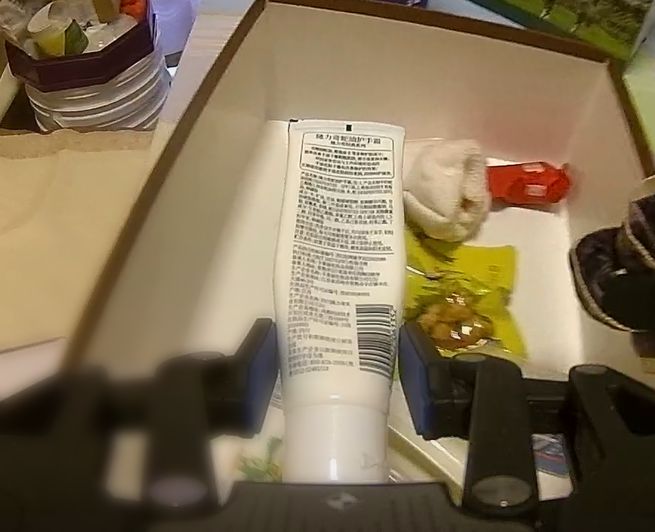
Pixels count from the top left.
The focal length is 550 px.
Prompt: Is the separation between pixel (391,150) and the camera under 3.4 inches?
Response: No.

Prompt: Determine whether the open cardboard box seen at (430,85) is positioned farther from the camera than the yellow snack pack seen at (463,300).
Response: Yes.

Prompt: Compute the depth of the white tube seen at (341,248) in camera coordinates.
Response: It's roughly 6.3 inches from the lens.

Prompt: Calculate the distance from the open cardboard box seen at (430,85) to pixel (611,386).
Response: Roughly 12.2 inches.

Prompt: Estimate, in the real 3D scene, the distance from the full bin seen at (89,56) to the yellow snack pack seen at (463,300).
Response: My estimate is 31.2 inches.

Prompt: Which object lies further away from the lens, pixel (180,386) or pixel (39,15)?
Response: It would be pixel (39,15).

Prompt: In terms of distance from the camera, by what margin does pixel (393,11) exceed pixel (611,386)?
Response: Approximately 9.3 inches.

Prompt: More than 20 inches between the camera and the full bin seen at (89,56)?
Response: Yes.

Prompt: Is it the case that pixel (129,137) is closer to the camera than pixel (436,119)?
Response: No.

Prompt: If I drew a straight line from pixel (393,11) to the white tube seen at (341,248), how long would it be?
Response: Around 8.9 inches, point to point.

